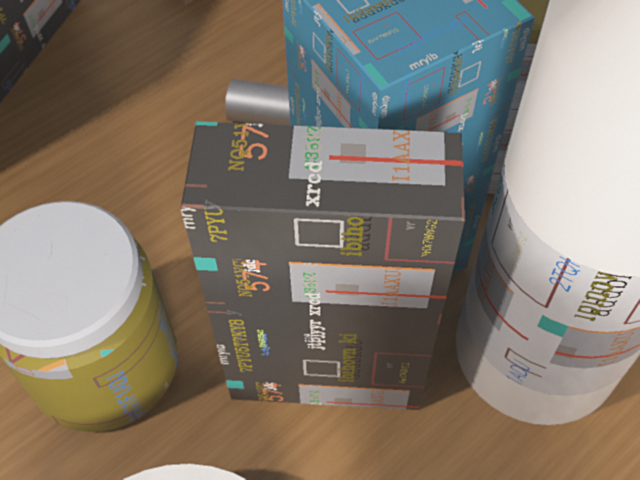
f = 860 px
Question: Does the jar @ (82, 317) appear deeper in the image than point (559, 458)?
Answer: no

Question: Does point (319, 140) appear deeper in the image than point (296, 363)?
Answer: no

Question: Does the box @ (324, 257) appear deeper in the image than point (596, 403)?
Answer: no

Question: Does point (406, 186) appear deeper in the image than point (549, 315)?
Answer: no

Question: Where along the depth axis is point (387, 110), counting from the camera? Tell me briefly.
Answer: 32.1 cm from the camera.

Question: How far are the box @ (324, 257) and point (319, 140) from each other? Tell me briefly.
Answer: That's roughly 4.4 cm.

